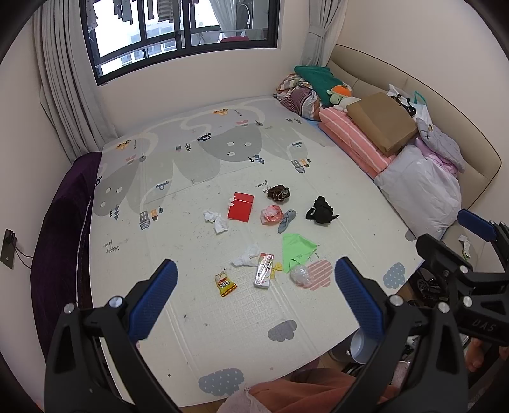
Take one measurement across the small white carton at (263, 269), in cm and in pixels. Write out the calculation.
Physical span ≈ 13.1 cm
Opposite edges: (260, 288), (267, 253)
Apparent span = √((267 - 260)² + (288 - 253)²) = 36 px
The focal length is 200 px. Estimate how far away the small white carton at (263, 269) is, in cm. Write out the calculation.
Depth = focal length × physical span / apparent span = 200 × 13.1 / 36 = 72.8 cm
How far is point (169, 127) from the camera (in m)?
1.276
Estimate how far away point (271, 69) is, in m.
1.408
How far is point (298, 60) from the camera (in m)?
1.393
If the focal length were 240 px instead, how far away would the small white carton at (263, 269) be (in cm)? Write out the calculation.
Depth = focal length × physical span / apparent span = 240 × 13.1 / 36 = 87.3 cm
